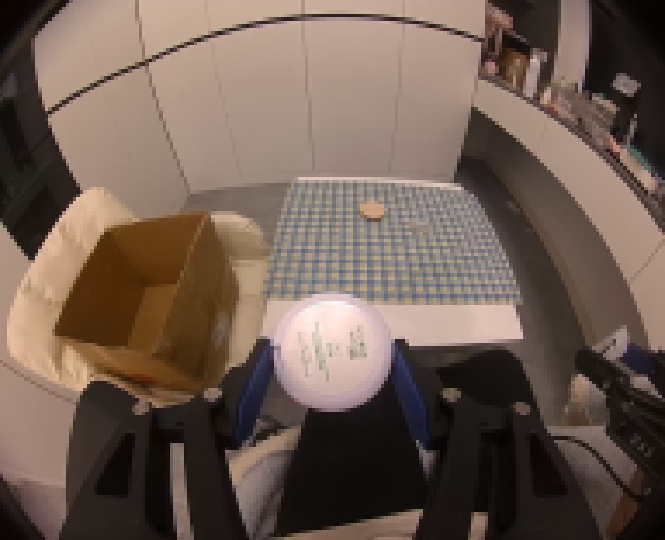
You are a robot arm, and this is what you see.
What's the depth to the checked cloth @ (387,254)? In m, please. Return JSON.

{"value_m": 0.568}

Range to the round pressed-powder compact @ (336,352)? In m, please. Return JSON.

{"value_m": 0.109}

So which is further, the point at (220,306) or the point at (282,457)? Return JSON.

{"value": "point at (220,306)"}

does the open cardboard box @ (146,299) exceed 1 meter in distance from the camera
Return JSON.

{"value": false}

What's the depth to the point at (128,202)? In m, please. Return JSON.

{"value_m": 0.952}

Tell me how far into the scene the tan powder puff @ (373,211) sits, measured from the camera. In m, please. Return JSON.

{"value_m": 0.631}

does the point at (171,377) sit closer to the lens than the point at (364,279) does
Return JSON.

{"value": true}

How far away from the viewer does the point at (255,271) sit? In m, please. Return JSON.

{"value_m": 0.614}

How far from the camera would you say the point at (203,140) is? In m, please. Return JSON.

{"value_m": 1.238}

